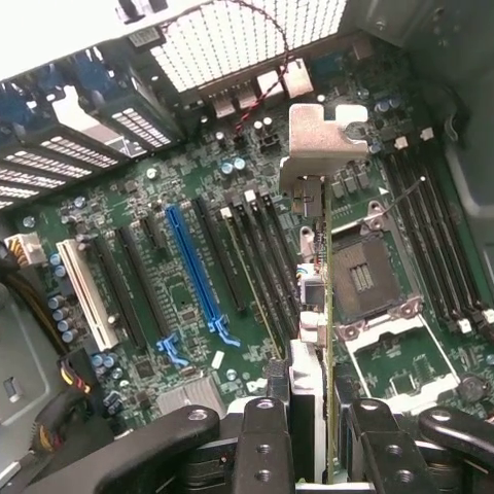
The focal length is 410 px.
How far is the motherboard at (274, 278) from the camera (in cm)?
31.5
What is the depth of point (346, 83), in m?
0.304
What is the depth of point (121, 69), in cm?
19.5
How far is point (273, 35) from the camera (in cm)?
23.5
